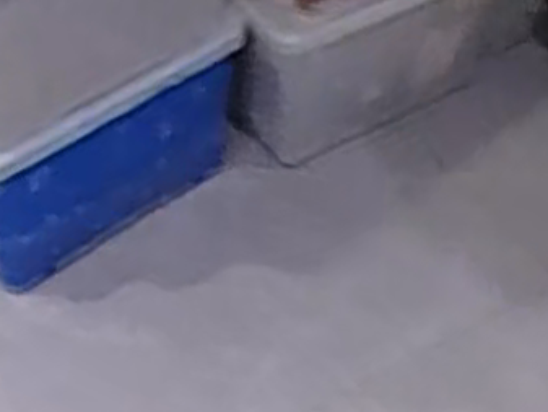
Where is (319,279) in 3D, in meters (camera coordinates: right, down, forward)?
(0.068, 0.110, 1.762)

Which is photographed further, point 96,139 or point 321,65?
point 321,65

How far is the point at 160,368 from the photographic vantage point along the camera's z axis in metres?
1.65

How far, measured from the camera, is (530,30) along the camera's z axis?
1982 millimetres

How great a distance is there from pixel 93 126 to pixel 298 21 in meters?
0.34

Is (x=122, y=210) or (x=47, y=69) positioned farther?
(x=122, y=210)

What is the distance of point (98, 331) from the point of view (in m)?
1.70

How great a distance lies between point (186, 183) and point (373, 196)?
0.29m

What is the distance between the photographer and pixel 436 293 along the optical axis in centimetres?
174.8

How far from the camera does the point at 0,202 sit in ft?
5.44

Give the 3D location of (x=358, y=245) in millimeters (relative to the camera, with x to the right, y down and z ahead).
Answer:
(128, 59, 1780)

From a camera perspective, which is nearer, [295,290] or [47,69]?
[47,69]

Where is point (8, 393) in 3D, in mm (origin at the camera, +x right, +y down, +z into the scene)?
(-374, 264, 1674)

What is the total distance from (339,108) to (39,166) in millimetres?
482

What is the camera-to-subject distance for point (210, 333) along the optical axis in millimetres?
1696

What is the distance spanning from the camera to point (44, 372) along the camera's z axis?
1675mm

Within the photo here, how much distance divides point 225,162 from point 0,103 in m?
0.44

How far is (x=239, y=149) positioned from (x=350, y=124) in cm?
17.6

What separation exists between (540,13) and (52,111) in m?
0.90

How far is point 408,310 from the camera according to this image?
5.710 feet

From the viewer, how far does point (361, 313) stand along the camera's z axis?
1.74 metres
